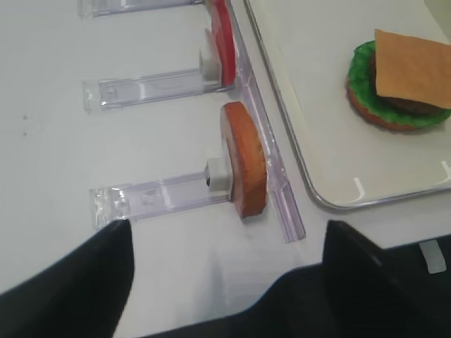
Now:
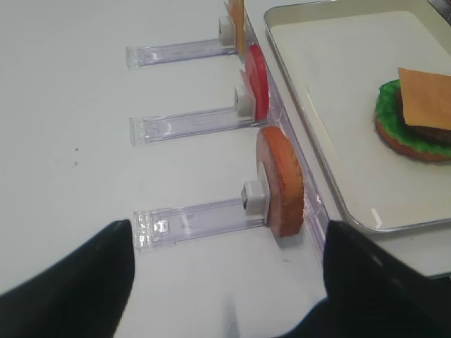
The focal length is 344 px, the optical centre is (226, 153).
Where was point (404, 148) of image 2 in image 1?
[373, 118]
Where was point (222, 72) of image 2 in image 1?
[186, 27]
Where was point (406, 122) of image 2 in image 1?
[378, 93]
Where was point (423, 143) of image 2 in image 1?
[393, 113]
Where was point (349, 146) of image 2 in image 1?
[318, 114]
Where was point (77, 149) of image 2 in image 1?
[26, 117]
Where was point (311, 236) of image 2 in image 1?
[275, 210]
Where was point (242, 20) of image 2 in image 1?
out of view
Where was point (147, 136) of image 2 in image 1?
[103, 102]
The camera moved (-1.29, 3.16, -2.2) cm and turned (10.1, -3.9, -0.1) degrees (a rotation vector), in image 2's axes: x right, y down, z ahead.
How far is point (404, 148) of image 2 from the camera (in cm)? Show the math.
Match in image 1: (373, 118)
Lens distortion: small
Without the rotation = (373, 118) rotated by (-10.1, 3.9, 0.1) degrees = (401, 179)
Parallax in y = 179 - 148 = 31 px
Pixels from centre = 179 - 153 = 26 px
Depth = (focal length × move down - pixels from centre × move ahead) / parallax = (344 × 3.16 - 26 × (-2.2)) / 31 = (1087.04 - (-57.2)) / 31 = 1144.24 / 31 = 36.9 cm
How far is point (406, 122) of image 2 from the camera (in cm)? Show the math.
Match in image 1: (378, 93)
Lens distortion: small
Without the rotation = (378, 93) rotated by (-10.1, 3.9, 0.1) degrees = (404, 154)
Parallax in y = 154 - 122 = 32 px
Pixels from centre = 154 - 153 = 1 px
Depth = (focal length × move down - pixels from centre × move ahead) / parallax = (344 × 3.16 - 1 × (-2.2)) / 32 = (1087.04 - (-2.2)) / 32 = 1089.24 / 32 = 34.0 cm
